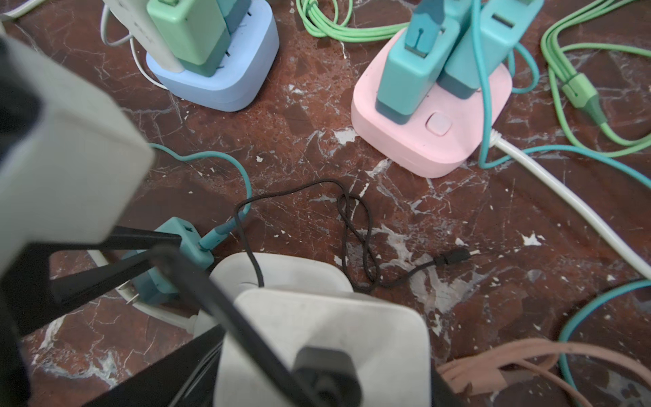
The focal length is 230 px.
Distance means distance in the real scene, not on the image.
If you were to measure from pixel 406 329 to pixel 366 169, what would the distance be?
14.3 cm

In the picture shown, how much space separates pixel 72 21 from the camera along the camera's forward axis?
0.865 feet

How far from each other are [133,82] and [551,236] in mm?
389

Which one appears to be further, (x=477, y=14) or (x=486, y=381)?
(x=477, y=14)

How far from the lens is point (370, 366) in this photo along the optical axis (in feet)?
0.197

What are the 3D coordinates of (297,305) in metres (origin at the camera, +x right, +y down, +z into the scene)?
(-0.005, 0.026, 0.064)

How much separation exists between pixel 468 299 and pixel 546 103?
169mm

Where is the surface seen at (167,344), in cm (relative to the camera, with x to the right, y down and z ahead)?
(-11.0, 9.7, 17.0)

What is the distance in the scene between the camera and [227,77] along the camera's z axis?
185mm

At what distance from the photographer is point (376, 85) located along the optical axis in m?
0.175

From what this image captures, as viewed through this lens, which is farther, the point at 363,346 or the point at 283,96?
the point at 283,96

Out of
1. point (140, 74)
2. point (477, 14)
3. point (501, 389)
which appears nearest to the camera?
point (501, 389)

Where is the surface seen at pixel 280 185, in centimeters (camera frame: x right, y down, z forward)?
(-3.0, -1.5, 19.4)

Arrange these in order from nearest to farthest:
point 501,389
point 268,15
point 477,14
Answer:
point 501,389 → point 477,14 → point 268,15

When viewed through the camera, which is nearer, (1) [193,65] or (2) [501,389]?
(2) [501,389]

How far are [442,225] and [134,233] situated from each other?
8.00 inches

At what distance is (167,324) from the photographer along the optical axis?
17.4 centimetres

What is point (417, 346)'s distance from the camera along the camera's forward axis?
6.2 cm

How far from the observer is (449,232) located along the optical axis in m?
0.174

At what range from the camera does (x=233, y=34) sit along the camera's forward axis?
194mm

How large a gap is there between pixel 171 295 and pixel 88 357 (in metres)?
0.082

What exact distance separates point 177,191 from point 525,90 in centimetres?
29.6

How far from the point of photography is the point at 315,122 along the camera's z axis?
206mm
